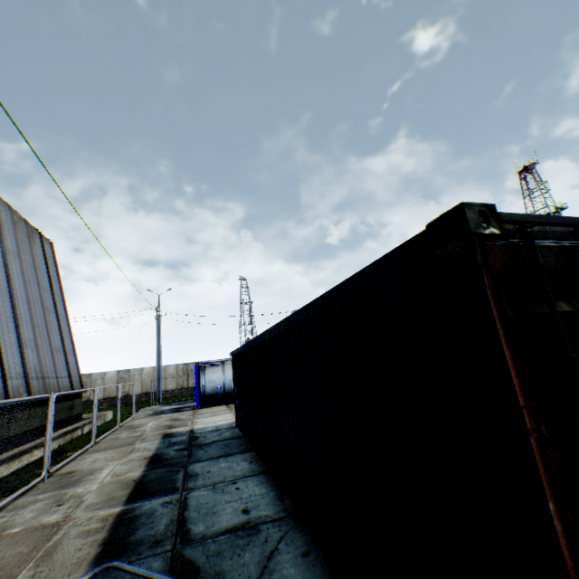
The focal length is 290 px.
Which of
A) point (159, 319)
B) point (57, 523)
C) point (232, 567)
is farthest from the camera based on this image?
point (159, 319)

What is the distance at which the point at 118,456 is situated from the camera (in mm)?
9242

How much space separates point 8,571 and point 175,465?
153 inches

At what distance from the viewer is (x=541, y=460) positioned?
131 cm

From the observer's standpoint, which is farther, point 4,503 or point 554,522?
point 4,503

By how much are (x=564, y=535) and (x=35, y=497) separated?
30.9 feet

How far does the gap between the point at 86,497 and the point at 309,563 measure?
5499 millimetres

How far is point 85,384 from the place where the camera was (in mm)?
31062

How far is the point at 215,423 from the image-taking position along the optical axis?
509 inches

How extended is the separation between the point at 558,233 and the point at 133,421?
66.5 feet

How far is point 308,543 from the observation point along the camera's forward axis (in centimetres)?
371

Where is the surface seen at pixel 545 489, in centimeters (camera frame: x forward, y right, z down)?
(127, 112, 88)

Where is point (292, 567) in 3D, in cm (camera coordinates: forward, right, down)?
(331, 4, 318)

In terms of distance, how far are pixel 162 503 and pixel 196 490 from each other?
25.6 inches

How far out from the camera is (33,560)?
406 centimetres

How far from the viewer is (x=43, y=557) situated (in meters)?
4.10

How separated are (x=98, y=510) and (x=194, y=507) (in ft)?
6.47

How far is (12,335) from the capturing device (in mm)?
11539

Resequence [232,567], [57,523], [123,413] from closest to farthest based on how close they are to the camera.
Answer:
[232,567] < [57,523] < [123,413]

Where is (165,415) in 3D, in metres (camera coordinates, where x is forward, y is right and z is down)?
(17.69, -7.60, 7.71)

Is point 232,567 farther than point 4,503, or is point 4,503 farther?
point 4,503

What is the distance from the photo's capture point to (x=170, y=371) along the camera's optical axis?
33.8m
